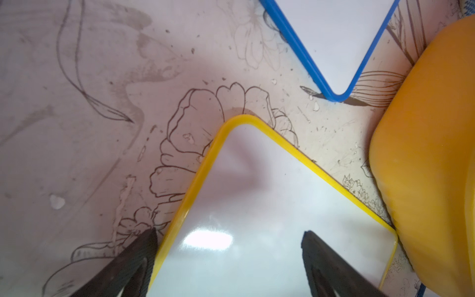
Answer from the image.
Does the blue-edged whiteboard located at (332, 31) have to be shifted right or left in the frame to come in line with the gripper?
left
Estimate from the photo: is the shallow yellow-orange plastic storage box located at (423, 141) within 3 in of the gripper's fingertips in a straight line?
no
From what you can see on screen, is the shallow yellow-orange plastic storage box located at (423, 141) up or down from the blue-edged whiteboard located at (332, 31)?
down
